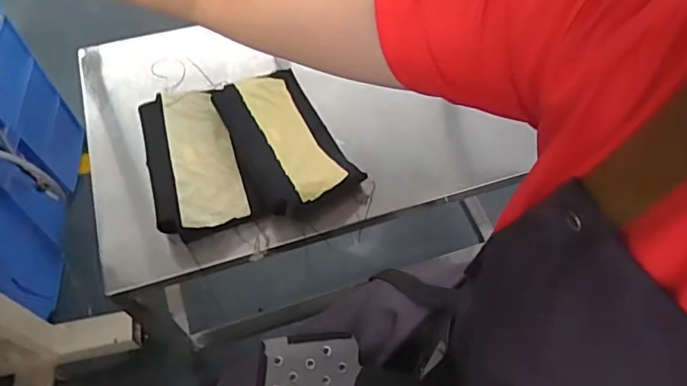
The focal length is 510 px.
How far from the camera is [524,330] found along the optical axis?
0.289m

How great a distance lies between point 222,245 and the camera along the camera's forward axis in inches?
27.22

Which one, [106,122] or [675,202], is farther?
[106,122]

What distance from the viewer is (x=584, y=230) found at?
251 mm

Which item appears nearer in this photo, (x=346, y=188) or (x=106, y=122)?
(x=346, y=188)

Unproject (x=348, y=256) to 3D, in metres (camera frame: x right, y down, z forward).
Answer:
(0.012, 0.151, 1.190)

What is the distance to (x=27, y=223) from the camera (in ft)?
3.369

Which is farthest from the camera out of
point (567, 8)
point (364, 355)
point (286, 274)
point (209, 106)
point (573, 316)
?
point (286, 274)

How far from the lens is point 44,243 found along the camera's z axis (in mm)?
1064

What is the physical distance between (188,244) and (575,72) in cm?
57.0

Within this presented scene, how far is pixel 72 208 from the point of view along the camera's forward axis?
1209 mm

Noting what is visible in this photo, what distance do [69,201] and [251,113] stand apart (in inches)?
28.24

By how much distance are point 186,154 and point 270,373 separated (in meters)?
0.344

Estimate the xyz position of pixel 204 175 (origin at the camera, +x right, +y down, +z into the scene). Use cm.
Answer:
(-19.7, -2.5, 71.8)

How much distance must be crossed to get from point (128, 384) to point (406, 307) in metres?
0.746

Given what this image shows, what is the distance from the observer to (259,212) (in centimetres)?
70.6

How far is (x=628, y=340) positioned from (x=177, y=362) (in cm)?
94.9

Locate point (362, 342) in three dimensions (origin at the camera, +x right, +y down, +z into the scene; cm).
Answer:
(1.9, 15.2, 51.2)

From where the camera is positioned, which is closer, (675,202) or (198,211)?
(675,202)

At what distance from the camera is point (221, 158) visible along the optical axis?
739mm

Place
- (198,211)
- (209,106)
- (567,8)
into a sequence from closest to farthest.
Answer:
(567,8)
(198,211)
(209,106)

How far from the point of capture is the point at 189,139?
74.0 cm

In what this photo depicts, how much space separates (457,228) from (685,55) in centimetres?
103.5
